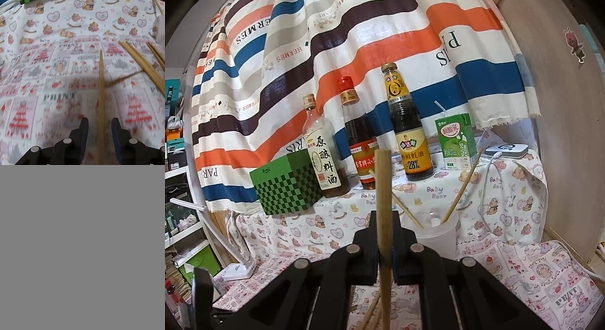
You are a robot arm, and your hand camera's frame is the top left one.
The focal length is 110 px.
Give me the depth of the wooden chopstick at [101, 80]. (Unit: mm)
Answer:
176 mm.
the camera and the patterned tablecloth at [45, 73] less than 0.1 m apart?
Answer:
No.
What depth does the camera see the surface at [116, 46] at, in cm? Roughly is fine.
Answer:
25 cm.
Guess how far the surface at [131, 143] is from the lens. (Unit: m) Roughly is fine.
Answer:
0.06 m.
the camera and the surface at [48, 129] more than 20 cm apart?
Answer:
No.
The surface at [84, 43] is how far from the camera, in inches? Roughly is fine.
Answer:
11 in.
